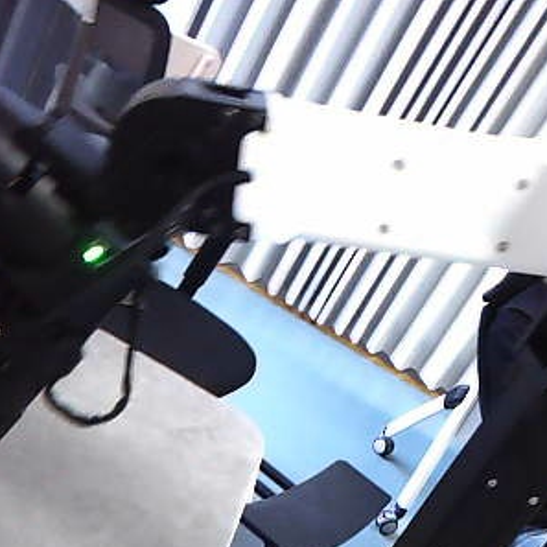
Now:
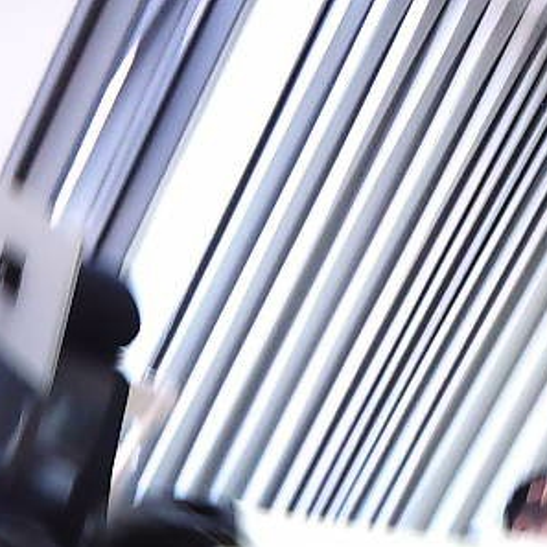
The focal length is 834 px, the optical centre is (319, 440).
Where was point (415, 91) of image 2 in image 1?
out of view
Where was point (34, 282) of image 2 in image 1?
out of view
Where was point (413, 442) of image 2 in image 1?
[473, 126]
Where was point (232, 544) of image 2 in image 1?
moved
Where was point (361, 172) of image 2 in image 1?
out of view
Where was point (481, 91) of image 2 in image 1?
out of view
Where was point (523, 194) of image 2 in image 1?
out of view
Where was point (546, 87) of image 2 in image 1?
out of view
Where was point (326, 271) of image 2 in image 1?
out of view
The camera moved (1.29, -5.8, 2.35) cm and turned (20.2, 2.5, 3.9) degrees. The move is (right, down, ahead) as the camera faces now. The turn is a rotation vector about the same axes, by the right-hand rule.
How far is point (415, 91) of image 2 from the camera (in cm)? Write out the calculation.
In image 1: out of view, so can't triangulate
Estimated depth: about 291.3 cm
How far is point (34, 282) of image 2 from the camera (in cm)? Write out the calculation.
In image 1: out of view, so can't triangulate
Estimated depth: about 125.6 cm
